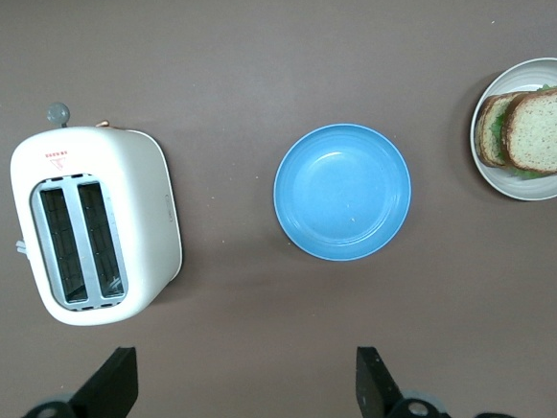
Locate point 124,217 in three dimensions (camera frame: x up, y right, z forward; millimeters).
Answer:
(-9, -167, 397)

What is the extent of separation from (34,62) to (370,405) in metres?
0.618

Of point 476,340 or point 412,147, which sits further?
point 476,340

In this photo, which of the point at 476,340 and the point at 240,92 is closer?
the point at 240,92

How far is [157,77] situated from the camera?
0.532m

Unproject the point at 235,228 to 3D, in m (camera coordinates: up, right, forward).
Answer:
(-0.030, -0.066, 0.565)

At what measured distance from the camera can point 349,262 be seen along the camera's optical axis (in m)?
0.577

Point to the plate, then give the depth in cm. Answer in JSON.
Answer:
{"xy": [510, 181], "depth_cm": 55.2}

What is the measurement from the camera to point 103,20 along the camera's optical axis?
519mm

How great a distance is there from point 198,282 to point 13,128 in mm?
355

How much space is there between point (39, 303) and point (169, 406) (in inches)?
10.54

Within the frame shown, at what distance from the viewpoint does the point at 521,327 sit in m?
0.598

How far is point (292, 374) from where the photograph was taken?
1.971ft

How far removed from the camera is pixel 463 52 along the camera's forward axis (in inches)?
21.22

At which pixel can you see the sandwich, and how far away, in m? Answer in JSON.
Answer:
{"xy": [537, 127], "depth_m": 0.491}

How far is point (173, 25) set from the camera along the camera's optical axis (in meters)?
0.523

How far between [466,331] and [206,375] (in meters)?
0.426

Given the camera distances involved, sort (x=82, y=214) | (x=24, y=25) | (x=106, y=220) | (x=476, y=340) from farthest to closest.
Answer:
(x=476, y=340) > (x=24, y=25) > (x=106, y=220) > (x=82, y=214)

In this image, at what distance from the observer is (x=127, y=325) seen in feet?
1.912
